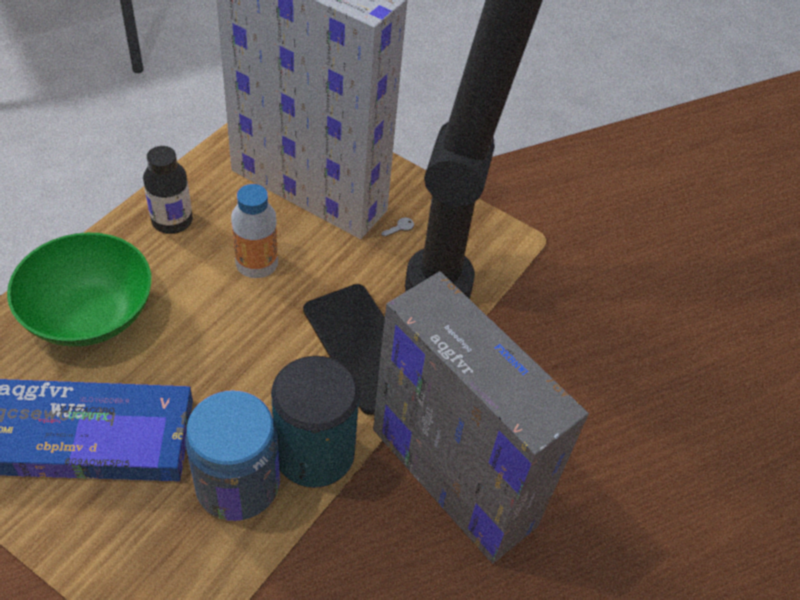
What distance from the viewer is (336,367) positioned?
2.609ft

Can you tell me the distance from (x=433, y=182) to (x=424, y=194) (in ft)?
0.813

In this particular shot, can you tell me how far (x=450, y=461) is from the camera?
0.779 m

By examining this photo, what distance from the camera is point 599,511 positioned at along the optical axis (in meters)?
0.855

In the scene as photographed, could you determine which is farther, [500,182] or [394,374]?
[500,182]

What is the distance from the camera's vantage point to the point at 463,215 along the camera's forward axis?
87.9 cm

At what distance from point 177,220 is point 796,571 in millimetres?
698

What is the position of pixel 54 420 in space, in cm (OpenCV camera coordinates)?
(-31.0, 10.8, 83.7)

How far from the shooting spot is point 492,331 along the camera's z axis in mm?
723

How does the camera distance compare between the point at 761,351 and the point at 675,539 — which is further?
the point at 761,351

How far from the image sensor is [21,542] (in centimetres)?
79.3

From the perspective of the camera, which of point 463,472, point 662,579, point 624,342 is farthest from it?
point 624,342

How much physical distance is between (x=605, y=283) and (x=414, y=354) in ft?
1.197

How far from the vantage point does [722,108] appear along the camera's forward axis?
4.028ft

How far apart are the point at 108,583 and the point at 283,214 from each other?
0.443 m

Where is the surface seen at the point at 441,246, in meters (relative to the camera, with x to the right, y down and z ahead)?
(0.041, -0.052, 0.913)

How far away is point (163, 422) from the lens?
33.25 inches
